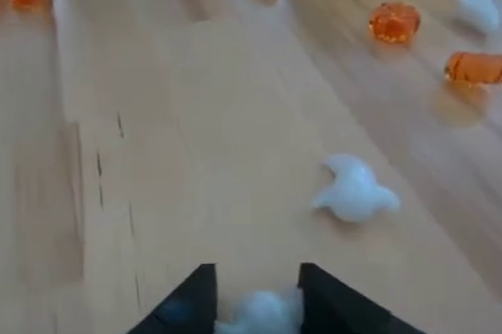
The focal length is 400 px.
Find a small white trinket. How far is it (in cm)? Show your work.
Pixel: (354, 196)
Edges: (333, 182), (399, 204)
Size in the image = √((399 − 333)² + (204 − 182)²) = 70 px
Real size ≈ 2.1 cm
Depth = focal length × real size ÷ size in the image = 400 × 2.1 ÷ 70 = 12.0 cm
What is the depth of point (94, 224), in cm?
11.8
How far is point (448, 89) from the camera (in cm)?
15.6
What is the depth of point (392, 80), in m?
0.159
